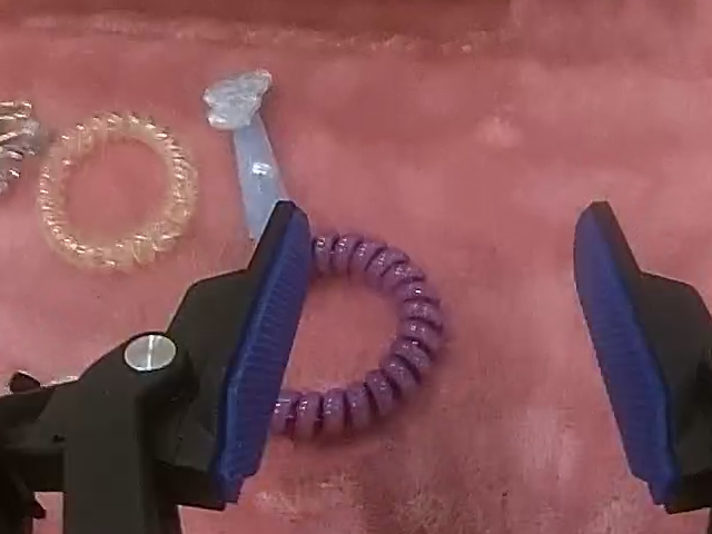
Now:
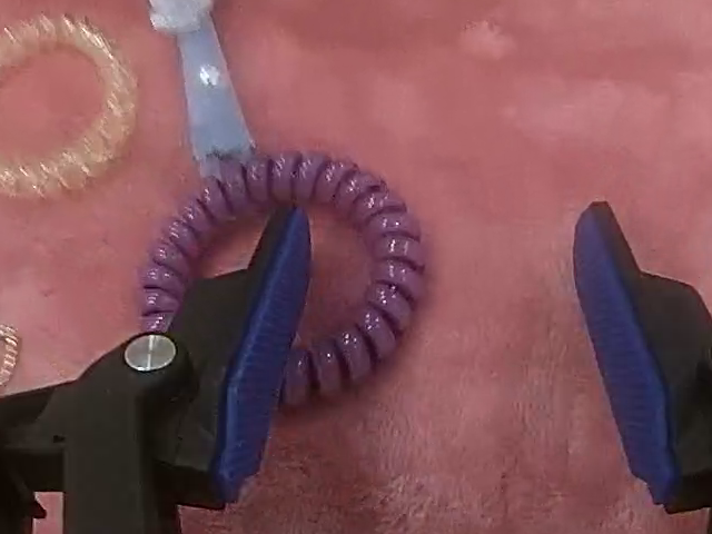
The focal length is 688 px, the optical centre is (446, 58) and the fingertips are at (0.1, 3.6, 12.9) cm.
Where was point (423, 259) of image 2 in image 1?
[441, 320]
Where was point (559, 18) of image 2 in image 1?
[562, 110]
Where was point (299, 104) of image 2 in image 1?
[337, 193]
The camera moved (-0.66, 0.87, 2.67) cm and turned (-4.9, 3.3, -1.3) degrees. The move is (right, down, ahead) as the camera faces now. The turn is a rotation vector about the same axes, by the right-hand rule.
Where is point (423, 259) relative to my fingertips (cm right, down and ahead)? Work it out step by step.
Match in image 1: (441, 320)
Lens distortion: small
Without the rotation = (441, 320) rotated by (4.9, -3.3, 1.3) degrees = (397, 254)
Disparity in x = 397 − 423 = -26 px
Pixels from centre = 397 − 446 = -49 px
Depth = (focal length × move right − pixels from centre × move ahead) / disparity = (688 × (-0.66) − (-49) × 2.67) / (-26) = (-454.08 − (-130.83)) / (-26) = -323.25 / (-26) = 12.4 cm
Right of the camera = (x − centre x) × depth / focal length = (423 − 446) × 12.4 / 688 = -0.4 cm
Down from the camera = (y − centre y) × depth / focal length = (259 − 58) × 12.4 / 688 = 3.6 cm
Offset = (right, down, depth) − fingertips = (-0.4, 3.6, 12.4) − (0.1, 3.6, 12.9) = (-0.5, 0.0, -0.5) cm
Between the fingers? yes
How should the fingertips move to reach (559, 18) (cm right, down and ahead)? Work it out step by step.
Match in image 1: (562, 110)
Lens distortion: small
Without the rotation = (562, 110) rotated by (4.9, -3.3, 1.3) degrees = (521, 53)
Disparity in x = 521 − 559 = -38 px
Pixels from centre = 521 − 446 = 75 px
Depth = (focal length × move right − pixels from centre × move ahead) / disparity = (688 × (-0.66) − 75 × 2.67) / (-38) = (-454.08 − 200.25) / (-38) = -654.33 / (-38) = 17.2 cm
Right of the camera = (x − centre x) × depth / focal length = (559 − 446) × 17.2 / 688 = 2.8 cm
Down from the camera = (y − centre y) × depth / focal length = (18 − 58) × 17.2 / 688 = -1.0 cm
Offset = (right, down, depth) − fingertips = (2.8, -1.0, 17.2) − (0.1, 3.6, 12.9) = (2.7, -4.6, 4.3) cm
Between the fingers? no
